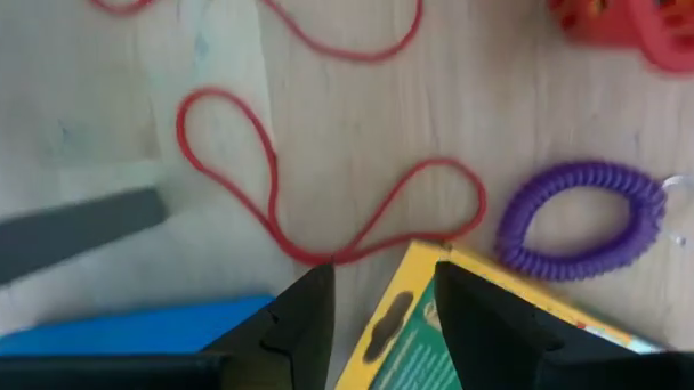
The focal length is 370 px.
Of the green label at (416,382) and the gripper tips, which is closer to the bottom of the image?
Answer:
the green label at (416,382)
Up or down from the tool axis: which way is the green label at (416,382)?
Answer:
down
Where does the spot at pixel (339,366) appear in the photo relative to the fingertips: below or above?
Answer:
below
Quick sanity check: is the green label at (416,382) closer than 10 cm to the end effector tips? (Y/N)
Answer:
Y
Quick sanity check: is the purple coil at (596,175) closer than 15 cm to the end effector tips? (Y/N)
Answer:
Y
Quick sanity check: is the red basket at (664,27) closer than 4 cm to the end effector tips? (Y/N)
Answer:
N
